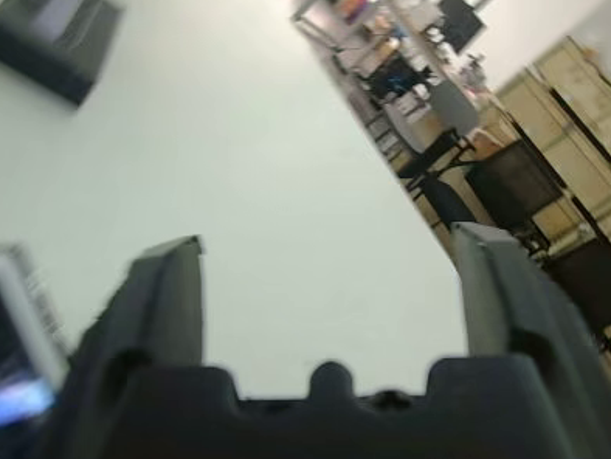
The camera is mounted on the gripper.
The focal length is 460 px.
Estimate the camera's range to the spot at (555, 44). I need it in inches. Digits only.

112.1

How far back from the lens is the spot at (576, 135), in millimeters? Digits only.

2647

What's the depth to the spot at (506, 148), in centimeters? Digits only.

253.8

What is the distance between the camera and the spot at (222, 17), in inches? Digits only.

22.1

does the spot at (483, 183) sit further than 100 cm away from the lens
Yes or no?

Yes.

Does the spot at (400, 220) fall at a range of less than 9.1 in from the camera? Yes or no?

No.

